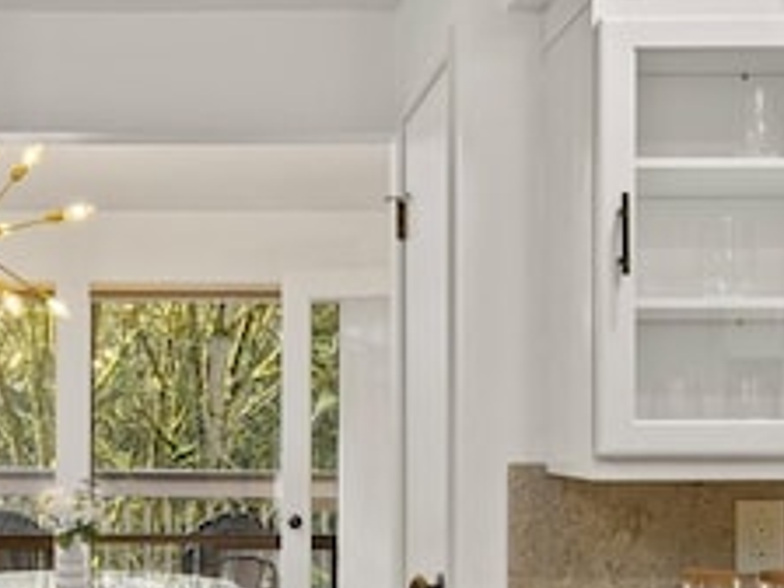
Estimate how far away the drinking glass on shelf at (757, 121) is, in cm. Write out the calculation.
Endpoints: (758, 79), (759, 157)
Real size ≈ 13.5 cm
Apparent size = √((759 − 758)² + (157 − 79)²) = 78 px
Focal length ≈ 1480 px
Depth = focal length × real size / apparent size = 1480 × 13.5 / 78 = 256.2 cm
